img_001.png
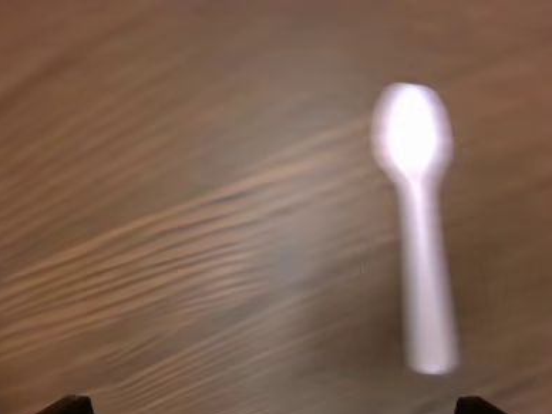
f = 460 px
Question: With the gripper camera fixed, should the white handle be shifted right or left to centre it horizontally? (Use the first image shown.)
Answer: left

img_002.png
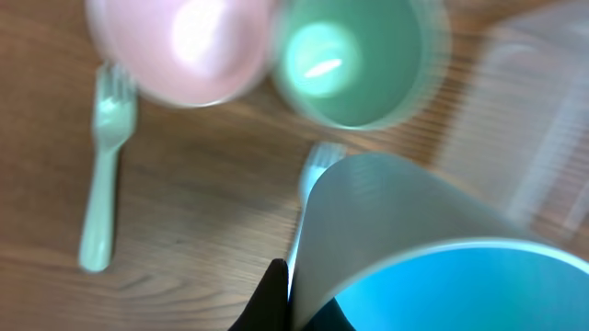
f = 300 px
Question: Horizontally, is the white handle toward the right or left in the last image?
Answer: left

